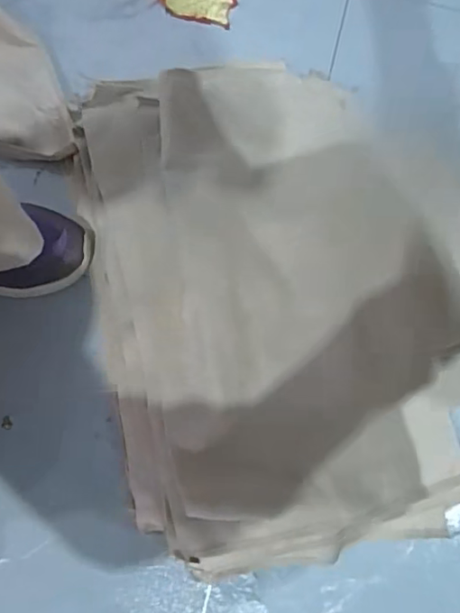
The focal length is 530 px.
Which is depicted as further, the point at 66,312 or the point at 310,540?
the point at 66,312

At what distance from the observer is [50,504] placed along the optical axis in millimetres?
536

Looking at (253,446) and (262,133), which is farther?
(262,133)

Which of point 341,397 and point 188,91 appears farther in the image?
point 188,91

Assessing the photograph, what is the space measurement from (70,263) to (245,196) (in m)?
0.20

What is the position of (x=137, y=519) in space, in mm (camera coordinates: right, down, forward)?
(-93, 214, 527)

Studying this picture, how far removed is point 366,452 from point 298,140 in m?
0.34

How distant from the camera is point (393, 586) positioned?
54.0cm

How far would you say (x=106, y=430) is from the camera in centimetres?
55.8

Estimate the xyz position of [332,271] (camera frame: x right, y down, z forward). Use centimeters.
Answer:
(10.1, -3.4, 52.8)

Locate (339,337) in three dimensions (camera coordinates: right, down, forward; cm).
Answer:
(10.5, 3.0, 50.9)

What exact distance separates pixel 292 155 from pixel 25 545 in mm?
492

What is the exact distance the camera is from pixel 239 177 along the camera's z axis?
56.3 cm

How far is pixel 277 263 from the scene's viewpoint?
1.751ft

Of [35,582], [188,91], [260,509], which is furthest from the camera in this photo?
[188,91]

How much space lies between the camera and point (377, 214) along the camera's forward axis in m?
0.55

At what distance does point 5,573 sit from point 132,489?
14.7 cm

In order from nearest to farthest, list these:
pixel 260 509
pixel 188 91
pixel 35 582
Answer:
pixel 260 509
pixel 35 582
pixel 188 91

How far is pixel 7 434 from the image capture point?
0.56 m

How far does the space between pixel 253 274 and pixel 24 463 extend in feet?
1.01

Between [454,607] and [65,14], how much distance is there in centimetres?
83.7

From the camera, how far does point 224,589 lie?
1.697 ft

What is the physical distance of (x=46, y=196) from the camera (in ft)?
2.09
